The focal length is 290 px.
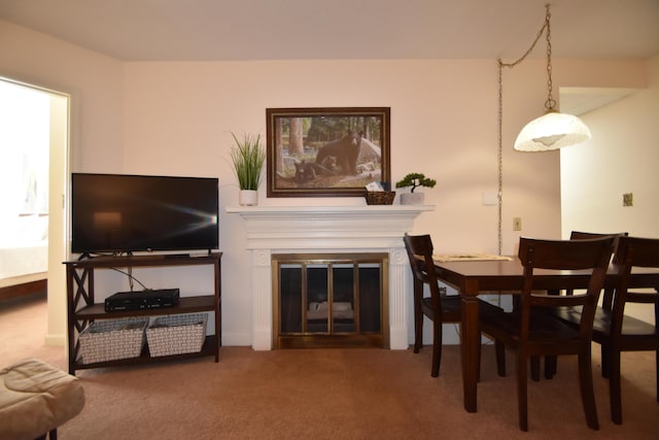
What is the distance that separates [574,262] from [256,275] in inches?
77.3

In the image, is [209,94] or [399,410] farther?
[209,94]

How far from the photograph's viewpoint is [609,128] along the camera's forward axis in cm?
300

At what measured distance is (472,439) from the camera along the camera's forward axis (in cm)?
136

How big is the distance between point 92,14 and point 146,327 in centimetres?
215

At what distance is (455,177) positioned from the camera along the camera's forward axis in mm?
2479

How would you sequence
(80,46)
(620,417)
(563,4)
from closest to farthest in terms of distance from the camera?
1. (620,417)
2. (563,4)
3. (80,46)

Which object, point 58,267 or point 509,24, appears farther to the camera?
point 58,267

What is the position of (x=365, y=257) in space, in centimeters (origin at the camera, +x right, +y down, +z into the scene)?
(28, 29, 233)

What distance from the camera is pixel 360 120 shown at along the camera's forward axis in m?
2.47

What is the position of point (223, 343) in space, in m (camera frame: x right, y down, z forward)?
(-0.87, 1.02, 2.42)

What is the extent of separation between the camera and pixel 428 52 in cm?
237

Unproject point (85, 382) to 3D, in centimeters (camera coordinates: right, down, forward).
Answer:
(-156, 105, 188)

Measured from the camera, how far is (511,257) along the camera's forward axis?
2266 millimetres

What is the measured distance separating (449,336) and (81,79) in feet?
11.8

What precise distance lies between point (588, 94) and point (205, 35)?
3.37 m

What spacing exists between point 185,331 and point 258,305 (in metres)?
0.53

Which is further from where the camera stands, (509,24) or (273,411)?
(509,24)

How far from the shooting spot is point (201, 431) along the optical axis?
143 cm

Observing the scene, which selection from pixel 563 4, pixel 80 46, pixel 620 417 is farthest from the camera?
pixel 80 46

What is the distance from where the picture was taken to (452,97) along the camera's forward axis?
2482mm

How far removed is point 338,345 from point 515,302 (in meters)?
1.35

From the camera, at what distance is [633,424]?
1445 mm
